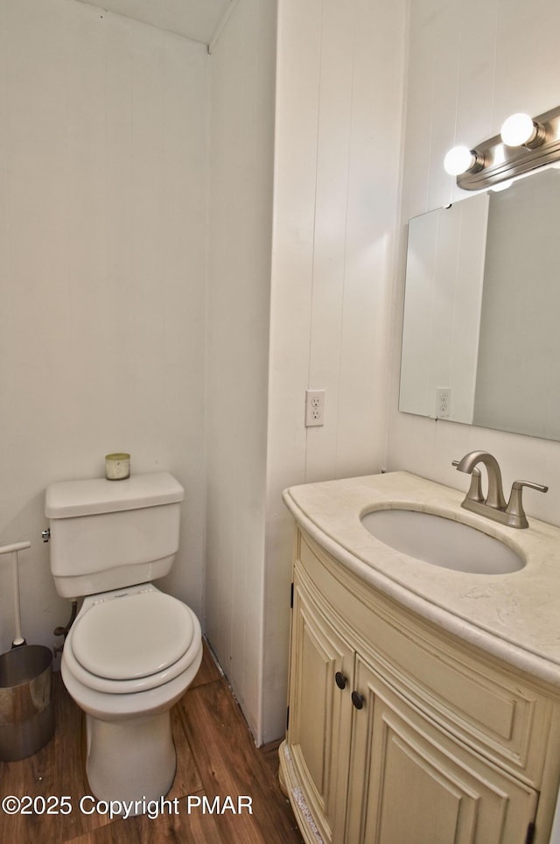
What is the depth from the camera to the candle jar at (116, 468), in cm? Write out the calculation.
Opposite edges: (117, 452), (117, 480)
Real size across the view ≈ 10.6 cm
Size in the image = 480 − 452 = 28 px
Focal length ≈ 440 px
Distance = focal length × real size ÷ size in the image = 440 × 10.6 ÷ 28 = 166.6 cm
